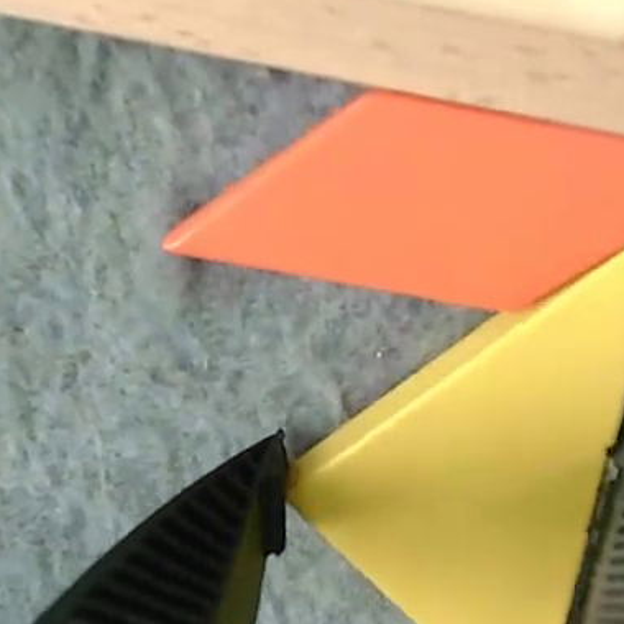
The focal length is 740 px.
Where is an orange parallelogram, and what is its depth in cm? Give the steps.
Position in the image: (437, 201)
Edges: (440, 300), (475, 108)
Size in pixels = sqrt((475 - 440)^2 + (300 - 108)^2) = 195 px
Real size ≈ 2.5 cm
Distance = focal length * real size / size in pixels = 740 * 2.5 / 195 = 9.5 cm
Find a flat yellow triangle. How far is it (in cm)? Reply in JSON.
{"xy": [486, 498], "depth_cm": 11.4}
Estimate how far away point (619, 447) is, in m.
0.111
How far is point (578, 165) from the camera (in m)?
0.090
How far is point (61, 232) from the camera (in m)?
0.108
